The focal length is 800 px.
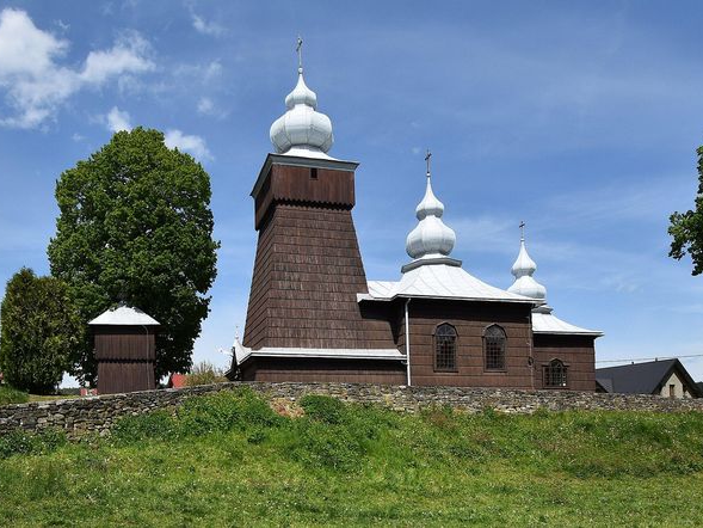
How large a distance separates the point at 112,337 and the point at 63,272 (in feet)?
18.6

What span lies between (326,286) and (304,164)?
4.87 metres

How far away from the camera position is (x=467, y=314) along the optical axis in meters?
30.1

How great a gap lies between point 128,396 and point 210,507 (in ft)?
23.9

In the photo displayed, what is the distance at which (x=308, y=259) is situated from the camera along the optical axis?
1167 inches

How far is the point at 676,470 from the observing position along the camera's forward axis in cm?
2284

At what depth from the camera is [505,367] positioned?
3029 centimetres

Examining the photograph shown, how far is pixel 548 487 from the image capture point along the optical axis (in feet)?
64.1

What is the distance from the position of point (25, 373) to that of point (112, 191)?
9469 mm

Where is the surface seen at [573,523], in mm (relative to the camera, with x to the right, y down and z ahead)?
(4187, 4897, 15165)

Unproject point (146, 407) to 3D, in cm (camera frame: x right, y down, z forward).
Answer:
(-557, 390, 2167)

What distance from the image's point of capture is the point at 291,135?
3171cm

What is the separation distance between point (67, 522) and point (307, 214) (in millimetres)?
18362

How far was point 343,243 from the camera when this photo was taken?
3042cm

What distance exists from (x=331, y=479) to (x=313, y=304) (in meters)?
10.9

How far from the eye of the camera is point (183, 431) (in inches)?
816

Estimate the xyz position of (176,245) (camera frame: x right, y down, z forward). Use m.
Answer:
(-7.57, -0.80, 34.48)

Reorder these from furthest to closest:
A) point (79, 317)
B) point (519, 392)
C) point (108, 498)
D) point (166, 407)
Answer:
point (79, 317), point (519, 392), point (166, 407), point (108, 498)

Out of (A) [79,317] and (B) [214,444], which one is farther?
(A) [79,317]

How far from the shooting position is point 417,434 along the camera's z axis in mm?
22929

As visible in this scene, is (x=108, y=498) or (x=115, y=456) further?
(x=115, y=456)

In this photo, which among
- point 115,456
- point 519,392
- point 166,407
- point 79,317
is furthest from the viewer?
point 79,317

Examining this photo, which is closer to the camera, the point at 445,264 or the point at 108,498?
the point at 108,498
